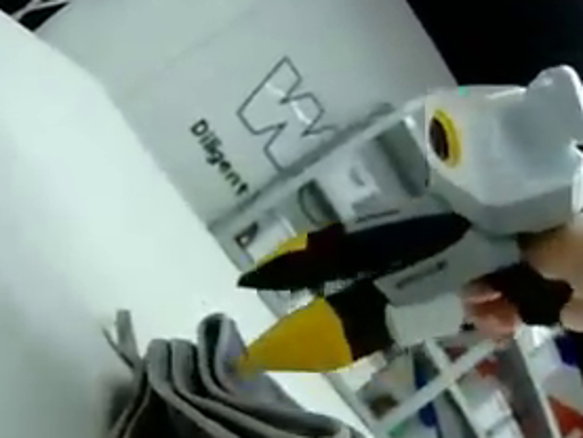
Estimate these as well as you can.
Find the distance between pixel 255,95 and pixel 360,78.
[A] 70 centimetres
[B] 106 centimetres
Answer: [A]
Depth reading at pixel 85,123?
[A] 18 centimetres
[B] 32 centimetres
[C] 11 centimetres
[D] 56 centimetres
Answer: [D]
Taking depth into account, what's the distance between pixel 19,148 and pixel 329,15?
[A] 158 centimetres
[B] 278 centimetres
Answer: [B]
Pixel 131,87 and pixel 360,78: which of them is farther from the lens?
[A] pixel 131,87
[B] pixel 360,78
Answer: [B]
